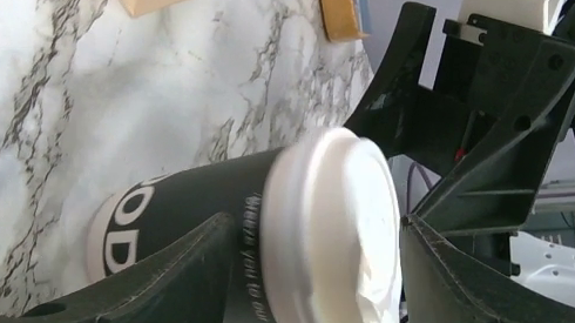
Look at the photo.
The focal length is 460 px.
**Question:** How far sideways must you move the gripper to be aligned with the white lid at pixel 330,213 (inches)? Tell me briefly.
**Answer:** 0.2 inches to the right, approximately.

